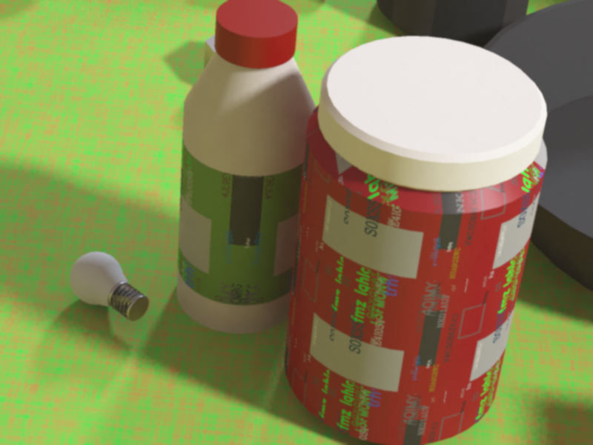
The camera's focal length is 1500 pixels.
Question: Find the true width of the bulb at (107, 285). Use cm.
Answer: 1.7

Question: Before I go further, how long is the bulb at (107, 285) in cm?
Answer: 3.5

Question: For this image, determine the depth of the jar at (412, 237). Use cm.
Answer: 49.4

